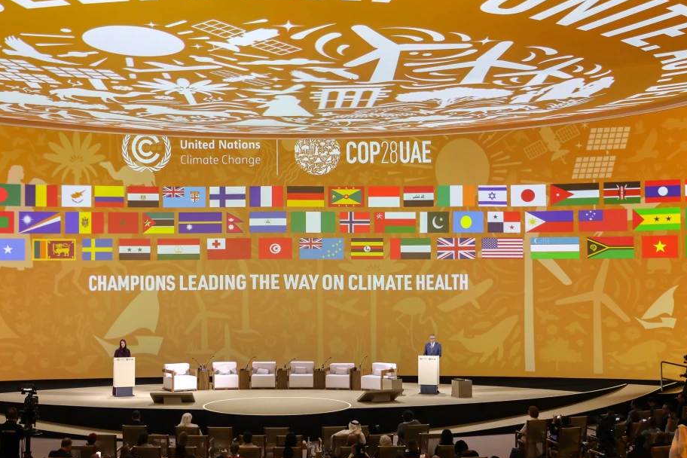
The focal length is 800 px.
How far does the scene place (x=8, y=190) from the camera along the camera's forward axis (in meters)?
17.1

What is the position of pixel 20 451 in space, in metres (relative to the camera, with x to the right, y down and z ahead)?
(-5.15, 3.55, 12.69)

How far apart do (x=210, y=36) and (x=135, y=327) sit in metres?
10.9

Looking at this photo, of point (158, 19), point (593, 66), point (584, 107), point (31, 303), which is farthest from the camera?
point (31, 303)

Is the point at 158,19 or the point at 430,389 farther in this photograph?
the point at 430,389

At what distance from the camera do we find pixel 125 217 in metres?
17.6

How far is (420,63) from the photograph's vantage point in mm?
9348

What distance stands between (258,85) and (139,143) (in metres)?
7.94

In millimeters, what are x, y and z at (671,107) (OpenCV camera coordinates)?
(5440, -2020, 13451)

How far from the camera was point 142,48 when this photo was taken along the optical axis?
8501mm

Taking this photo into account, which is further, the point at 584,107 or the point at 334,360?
the point at 334,360

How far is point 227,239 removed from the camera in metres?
17.8

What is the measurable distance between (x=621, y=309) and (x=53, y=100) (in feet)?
40.2

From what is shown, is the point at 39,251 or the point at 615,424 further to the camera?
the point at 39,251

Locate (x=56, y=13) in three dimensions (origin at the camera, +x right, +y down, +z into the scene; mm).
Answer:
(-2597, -1956, 7175)

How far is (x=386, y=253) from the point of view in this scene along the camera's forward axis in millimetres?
17885

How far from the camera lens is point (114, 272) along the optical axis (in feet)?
57.5

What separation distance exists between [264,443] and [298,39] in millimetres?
5623

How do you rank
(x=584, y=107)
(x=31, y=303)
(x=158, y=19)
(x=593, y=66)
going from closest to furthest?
(x=158, y=19) < (x=593, y=66) < (x=584, y=107) < (x=31, y=303)

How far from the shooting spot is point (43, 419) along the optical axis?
46.7 feet

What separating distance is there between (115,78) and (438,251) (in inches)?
376

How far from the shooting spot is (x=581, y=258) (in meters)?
17.6

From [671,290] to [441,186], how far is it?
210 inches
